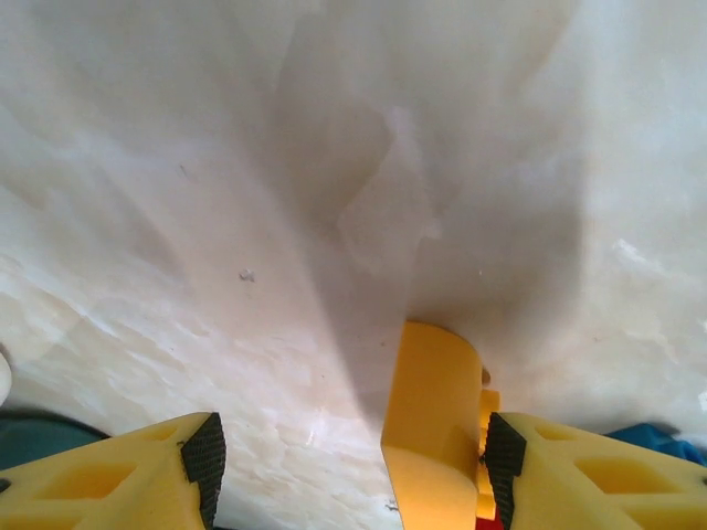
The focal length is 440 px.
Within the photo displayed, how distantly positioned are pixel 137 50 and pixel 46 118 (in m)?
0.031

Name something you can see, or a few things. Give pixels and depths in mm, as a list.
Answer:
- curved yellow lego (431, 431): 86 mm

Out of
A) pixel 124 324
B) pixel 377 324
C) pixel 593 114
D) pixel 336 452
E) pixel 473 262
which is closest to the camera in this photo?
pixel 593 114

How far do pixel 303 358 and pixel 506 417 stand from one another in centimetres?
6.2

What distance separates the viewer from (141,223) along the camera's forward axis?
103 millimetres

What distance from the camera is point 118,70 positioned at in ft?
0.248

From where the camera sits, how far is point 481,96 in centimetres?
6.5

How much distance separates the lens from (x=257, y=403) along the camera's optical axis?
158 millimetres

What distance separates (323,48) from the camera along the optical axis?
0.214 feet

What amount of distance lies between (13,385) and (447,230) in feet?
0.762

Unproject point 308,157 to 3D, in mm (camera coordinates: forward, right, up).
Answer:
(79, -8, 20)

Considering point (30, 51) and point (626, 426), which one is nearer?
point (30, 51)

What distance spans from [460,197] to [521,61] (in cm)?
2.4

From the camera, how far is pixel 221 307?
12.0cm

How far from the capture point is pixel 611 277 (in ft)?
0.270

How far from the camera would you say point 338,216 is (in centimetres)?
8.7

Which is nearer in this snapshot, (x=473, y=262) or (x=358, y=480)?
(x=473, y=262)

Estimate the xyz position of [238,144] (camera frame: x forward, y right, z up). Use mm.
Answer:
(81, -22, 23)
